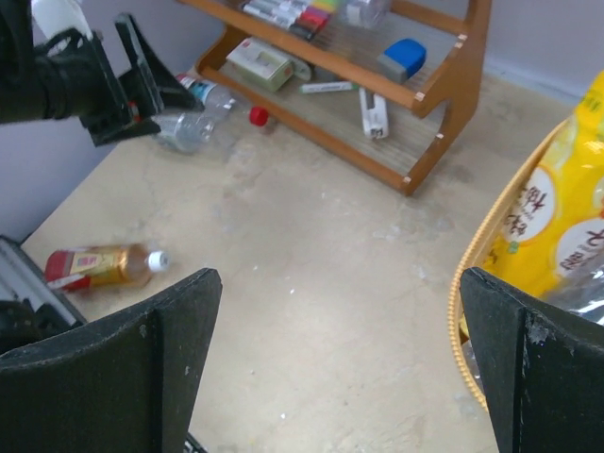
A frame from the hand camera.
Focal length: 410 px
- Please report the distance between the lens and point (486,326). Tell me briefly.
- It's about 11.8 centimeters away.
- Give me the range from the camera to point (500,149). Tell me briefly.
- I'd say 58.3 centimeters.
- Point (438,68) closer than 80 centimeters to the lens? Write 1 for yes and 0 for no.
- 1
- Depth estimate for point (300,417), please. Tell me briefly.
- Close to 51.9 centimeters.
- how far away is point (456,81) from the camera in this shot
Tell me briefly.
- It's 49.5 centimeters away.
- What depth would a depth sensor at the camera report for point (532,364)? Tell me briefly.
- Depth: 8.8 centimeters.
